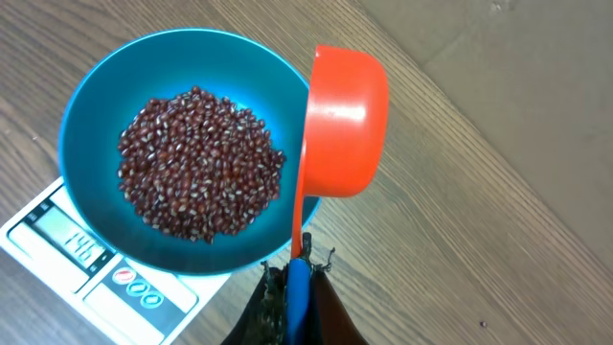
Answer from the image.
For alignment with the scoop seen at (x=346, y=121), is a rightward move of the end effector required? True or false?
True
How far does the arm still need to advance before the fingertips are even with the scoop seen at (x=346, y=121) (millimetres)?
31 mm
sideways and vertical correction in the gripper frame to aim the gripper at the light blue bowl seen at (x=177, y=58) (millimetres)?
Left by 95 mm, up by 52 mm
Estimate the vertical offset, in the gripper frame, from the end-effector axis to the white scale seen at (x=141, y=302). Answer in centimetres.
Down by 12.3 cm
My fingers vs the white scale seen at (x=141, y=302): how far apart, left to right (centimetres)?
Left by 12.9 cm
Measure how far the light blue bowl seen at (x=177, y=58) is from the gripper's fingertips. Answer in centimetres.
20.4 cm
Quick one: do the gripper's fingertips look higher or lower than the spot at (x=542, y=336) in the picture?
Higher
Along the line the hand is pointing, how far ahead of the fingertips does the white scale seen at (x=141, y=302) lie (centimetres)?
10.5 cm
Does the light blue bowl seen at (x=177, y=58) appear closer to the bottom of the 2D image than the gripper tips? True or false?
False
